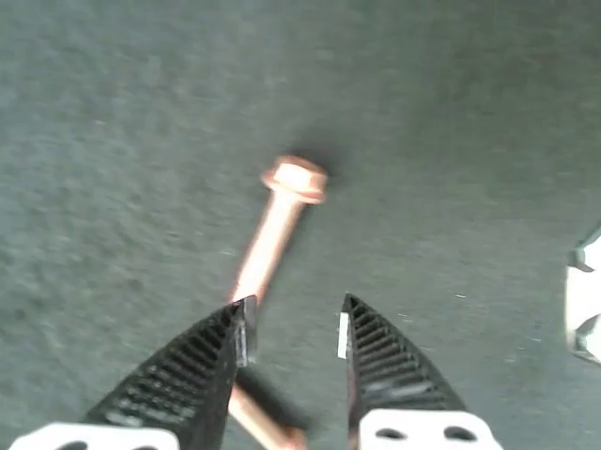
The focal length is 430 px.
(1) Would you say the copper bolt at [279, 226] sits under 10cm away from the camera? Write 1 for yes and 0 for no.
Solution: 0
(2) Where along the depth axis is the surface at [539, 202], counting from the camera?
Solution: It's roughly 16.7cm from the lens.
(3) Estimate depth: the surface at [141, 38].
Solution: About 12.1cm.
(4) Tell me the distance between the copper bolt at [279, 226] and the surface at [539, 202].
Solution: They're about 10.2cm apart.
(5) What's the distance from my viewpoint to the surface at [197, 114]?
Solution: 13.3cm.
(6) Which one is farther, camera-wise: the surface at [441, 108] or the surface at [405, 310]?
Solution: The surface at [405, 310] is further away.
(7) What's the range from the camera to the surface at [211, 184]?
Solution: That's 14.4cm.
(8) What's the depth of the surface at [418, 151] in this frame?
Solution: The camera is 15.0cm from the surface at [418, 151].
